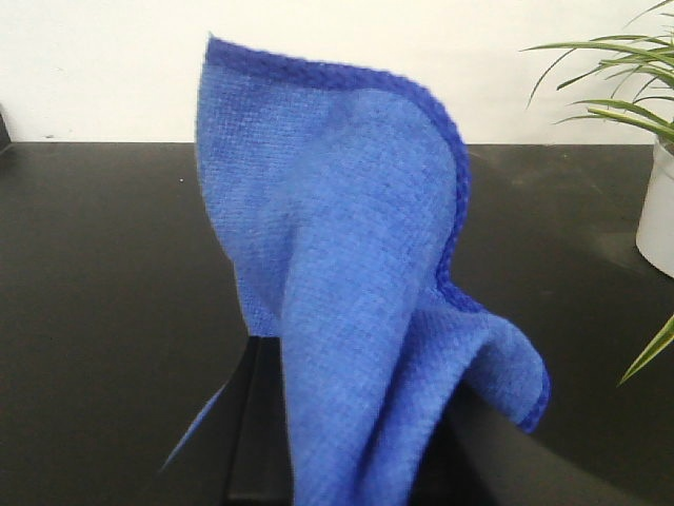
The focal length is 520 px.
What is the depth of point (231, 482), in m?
0.070
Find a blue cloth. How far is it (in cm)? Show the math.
Position in the image: (333, 166)
Edges: (307, 61), (424, 449)
Size in the image = sqrt((424 - 307)^2 + (449 - 61)^2) = 405 px
Actual size: about 7.4 cm
Depth = focal length * actual size / size in the image = 520 * 7.4 / 405 = 9.5 cm
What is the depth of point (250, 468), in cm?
7.4
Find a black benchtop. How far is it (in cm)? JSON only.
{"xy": [122, 331], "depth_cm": 47.8}
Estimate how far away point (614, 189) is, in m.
0.766
